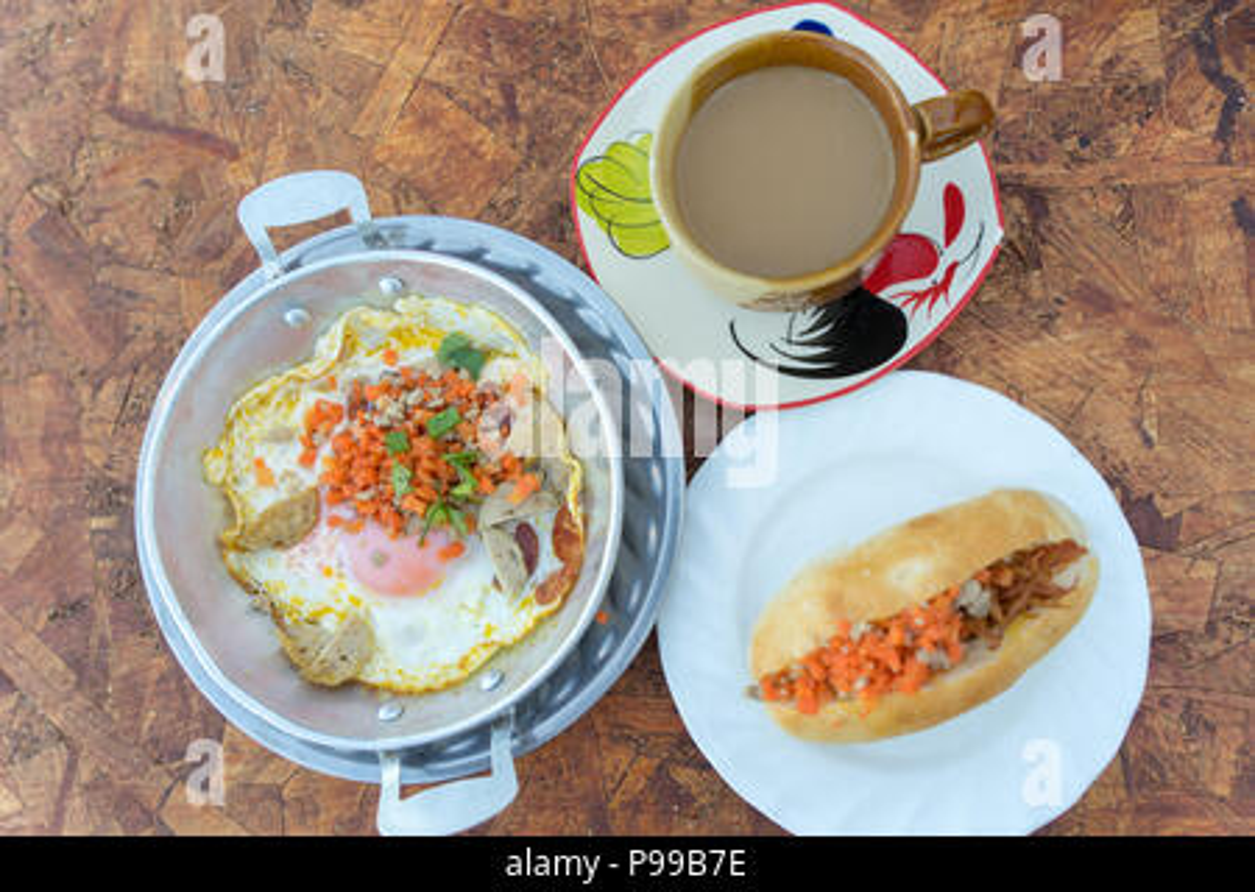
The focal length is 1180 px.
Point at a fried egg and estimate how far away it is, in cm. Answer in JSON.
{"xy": [358, 556], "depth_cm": 42.5}
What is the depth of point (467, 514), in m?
0.422
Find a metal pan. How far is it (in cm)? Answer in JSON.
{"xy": [199, 508], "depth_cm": 41.4}
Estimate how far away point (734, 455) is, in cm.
40.6
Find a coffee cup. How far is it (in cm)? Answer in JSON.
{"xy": [796, 165], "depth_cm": 35.8}
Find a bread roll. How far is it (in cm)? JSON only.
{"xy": [913, 586], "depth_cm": 39.8}
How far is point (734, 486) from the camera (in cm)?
40.9
